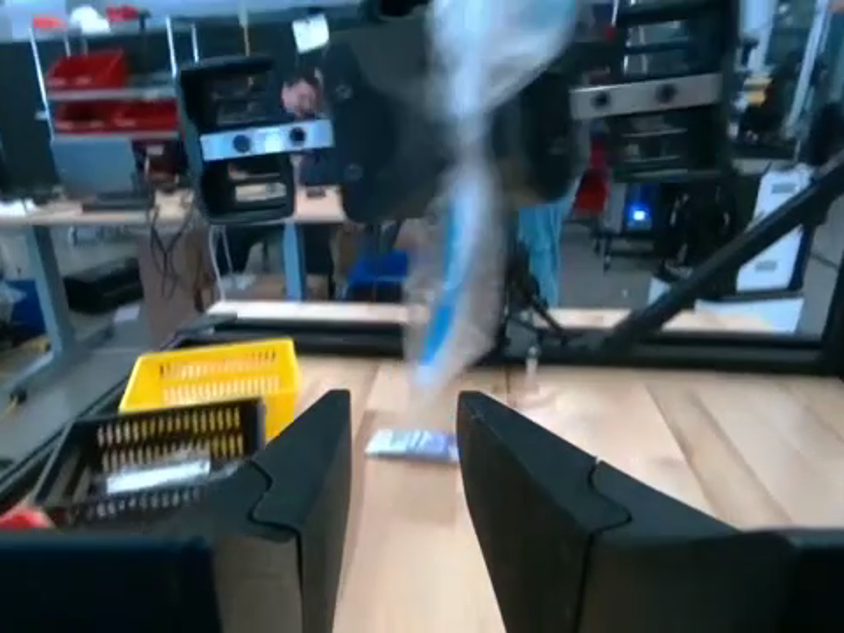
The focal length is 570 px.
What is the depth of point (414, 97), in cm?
17.0
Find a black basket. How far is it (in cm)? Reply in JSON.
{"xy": [109, 445], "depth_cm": 46.1}
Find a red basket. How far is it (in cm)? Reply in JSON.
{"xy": [94, 71], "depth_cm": 437.6}
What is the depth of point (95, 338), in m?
2.966
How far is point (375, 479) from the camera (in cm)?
45.8
